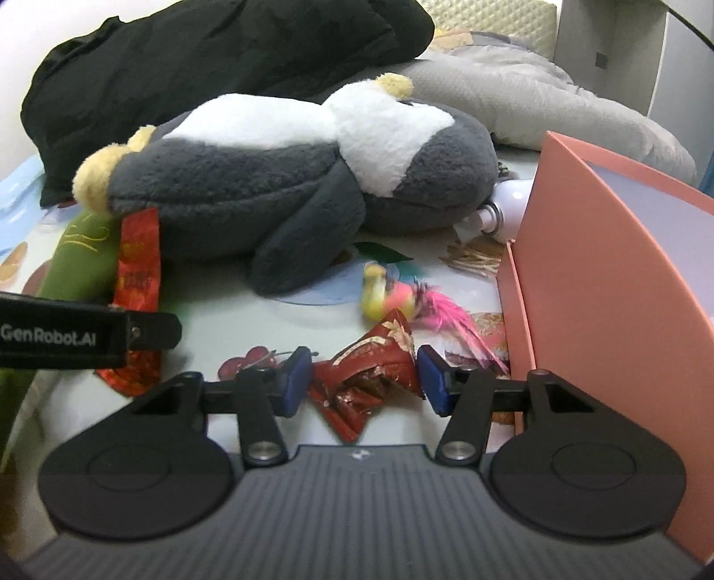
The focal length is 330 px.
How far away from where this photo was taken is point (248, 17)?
0.30m

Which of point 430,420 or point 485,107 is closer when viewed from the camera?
point 430,420

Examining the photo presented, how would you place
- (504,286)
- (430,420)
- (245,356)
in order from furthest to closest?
(504,286) → (245,356) → (430,420)

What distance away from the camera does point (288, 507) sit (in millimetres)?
42

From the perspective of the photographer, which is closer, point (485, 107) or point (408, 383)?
point (408, 383)

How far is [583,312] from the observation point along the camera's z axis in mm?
111

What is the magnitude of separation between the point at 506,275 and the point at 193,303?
213 millimetres

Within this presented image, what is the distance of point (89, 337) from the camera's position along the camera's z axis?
77 mm

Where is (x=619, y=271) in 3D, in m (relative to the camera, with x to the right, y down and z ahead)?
(0.089, -0.001, 0.090)

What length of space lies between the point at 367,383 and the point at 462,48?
1180 mm

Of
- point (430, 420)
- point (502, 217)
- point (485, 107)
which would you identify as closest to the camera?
point (430, 420)

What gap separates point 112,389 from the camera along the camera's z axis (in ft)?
0.47

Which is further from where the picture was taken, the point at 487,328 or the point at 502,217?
the point at 502,217

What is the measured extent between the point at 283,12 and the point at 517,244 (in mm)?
348

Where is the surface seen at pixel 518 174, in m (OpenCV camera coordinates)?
(0.206, -0.134, 0.391)

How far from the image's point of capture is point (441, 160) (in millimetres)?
201

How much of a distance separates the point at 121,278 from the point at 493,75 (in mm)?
474

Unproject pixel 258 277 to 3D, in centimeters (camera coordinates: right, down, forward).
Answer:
(-6.7, 0.1, 20.5)

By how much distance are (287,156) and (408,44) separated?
0.27m

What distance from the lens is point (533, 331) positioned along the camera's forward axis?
16.0 cm

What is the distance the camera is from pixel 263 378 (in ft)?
0.33

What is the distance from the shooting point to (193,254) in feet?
0.61

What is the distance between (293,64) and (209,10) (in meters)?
0.20
